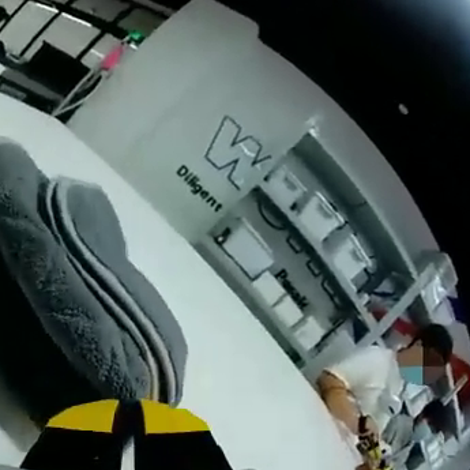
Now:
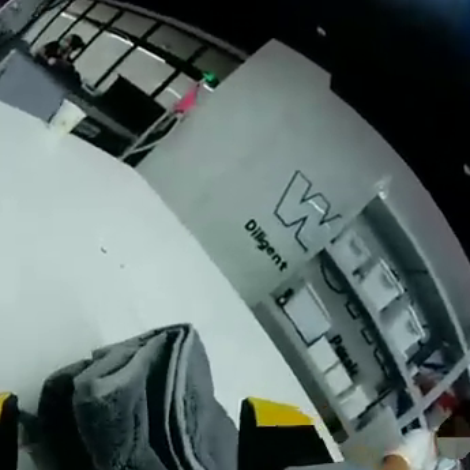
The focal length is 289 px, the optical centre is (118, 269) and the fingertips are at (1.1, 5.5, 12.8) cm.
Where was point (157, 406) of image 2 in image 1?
[42, 186]
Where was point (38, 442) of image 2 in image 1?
out of view
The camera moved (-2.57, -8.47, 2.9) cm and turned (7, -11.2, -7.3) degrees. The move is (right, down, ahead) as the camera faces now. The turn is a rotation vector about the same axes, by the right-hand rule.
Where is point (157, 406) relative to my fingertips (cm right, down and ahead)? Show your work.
Match in image 1: (42, 186)
Lens distortion: too large to triangulate
Depth ≈ 13.3 cm
Right of the camera ≈ 1.9 cm
Down from the camera ≈ 6.9 cm
Offset = (right, down, depth) - fingertips = (1.9, 6.9, 13.3) - (1.1, 5.5, 12.8) = (0.8, 1.4, 0.5) cm
Would closing now pinch that exact spot? maybe
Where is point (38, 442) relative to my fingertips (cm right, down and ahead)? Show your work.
Match in image 1: out of view, so can't triangulate
Depth ≈ 15.5 cm
Right of the camera ≈ -5.1 cm
Down from the camera ≈ 11.0 cm
Offset = (right, down, depth) - fingertips = (-5.1, 11.0, 15.5) - (1.1, 5.5, 12.8) = (-6.2, 5.5, 2.7) cm
Would closing now pinch that exact spot? no
